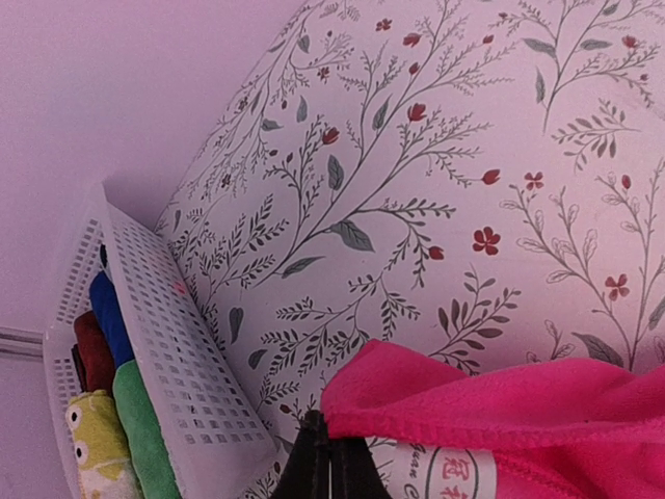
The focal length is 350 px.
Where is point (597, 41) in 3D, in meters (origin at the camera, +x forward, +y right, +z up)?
(0.160, 0.178, 0.134)

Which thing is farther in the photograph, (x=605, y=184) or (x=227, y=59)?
(x=227, y=59)

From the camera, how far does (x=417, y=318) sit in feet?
0.662

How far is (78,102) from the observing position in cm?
27.3

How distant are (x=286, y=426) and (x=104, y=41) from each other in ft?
1.238

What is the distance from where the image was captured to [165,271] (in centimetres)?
31.5

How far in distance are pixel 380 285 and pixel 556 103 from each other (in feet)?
0.530

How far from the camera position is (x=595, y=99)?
0.524 ft

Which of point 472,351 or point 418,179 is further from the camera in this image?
point 418,179

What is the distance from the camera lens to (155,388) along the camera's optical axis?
0.555ft

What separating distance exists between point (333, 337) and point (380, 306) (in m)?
0.041

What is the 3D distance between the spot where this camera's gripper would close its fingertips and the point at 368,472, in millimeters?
33

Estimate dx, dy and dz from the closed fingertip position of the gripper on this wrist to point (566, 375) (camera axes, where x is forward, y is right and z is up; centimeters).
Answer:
(2.5, 9.9, -0.3)

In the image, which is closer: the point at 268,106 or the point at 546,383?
the point at 546,383

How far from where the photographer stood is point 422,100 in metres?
0.233

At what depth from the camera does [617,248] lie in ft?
0.467

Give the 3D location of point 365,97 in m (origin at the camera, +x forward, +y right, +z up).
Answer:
(0.263, 0.028, 0.116)

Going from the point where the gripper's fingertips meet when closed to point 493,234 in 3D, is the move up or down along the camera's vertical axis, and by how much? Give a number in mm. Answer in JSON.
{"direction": "up", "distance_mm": 57}

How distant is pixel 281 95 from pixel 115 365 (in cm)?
31.9

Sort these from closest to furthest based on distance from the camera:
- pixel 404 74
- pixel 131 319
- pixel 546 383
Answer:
1. pixel 546 383
2. pixel 131 319
3. pixel 404 74

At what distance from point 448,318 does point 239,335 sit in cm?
17.4

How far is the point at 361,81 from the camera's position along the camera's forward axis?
270 millimetres

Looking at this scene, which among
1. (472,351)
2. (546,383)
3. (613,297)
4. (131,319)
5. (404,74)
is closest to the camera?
(546,383)

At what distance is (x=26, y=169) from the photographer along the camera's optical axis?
27.1cm

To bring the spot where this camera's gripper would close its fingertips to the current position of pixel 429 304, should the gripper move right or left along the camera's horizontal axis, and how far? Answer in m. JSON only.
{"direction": "right", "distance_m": 0.058}

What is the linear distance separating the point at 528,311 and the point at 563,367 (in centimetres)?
4.8

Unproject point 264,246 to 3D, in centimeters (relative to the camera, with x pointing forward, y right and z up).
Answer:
(28.9, -5.3, -0.2)
